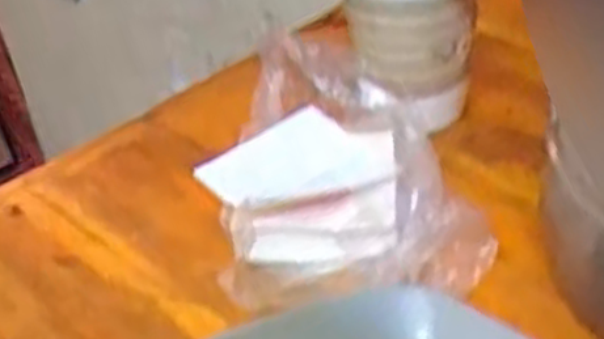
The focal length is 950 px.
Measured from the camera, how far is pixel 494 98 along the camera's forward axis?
1.795 feet

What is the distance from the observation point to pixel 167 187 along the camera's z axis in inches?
20.58

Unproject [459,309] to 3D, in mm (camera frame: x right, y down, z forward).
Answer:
(69, 61, 412)

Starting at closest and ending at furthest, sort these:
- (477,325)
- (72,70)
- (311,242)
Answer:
(477,325), (311,242), (72,70)

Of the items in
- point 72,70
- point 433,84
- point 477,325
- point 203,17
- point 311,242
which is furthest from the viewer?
point 72,70

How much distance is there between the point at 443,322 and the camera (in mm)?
409

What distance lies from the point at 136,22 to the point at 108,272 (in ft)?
2.576

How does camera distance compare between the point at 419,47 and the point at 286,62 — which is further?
the point at 286,62

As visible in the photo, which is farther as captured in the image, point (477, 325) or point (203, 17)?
point (203, 17)

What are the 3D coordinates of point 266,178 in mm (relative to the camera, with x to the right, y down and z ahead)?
(-18, 5, 495)

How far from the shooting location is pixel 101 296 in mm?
456

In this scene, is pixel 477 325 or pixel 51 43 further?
pixel 51 43

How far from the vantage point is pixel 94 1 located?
1.272 metres

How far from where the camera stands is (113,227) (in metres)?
0.507

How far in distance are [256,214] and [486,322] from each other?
0.390 feet

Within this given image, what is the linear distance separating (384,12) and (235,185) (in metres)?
0.118

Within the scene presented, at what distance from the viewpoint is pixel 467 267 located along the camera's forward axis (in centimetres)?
42.5

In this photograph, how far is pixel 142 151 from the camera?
548 mm

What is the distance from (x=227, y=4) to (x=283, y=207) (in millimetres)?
677

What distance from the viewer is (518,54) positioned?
0.570 metres

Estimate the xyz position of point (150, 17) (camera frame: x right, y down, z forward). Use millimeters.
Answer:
(-187, -187, 1187)

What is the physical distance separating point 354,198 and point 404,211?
2.4 cm
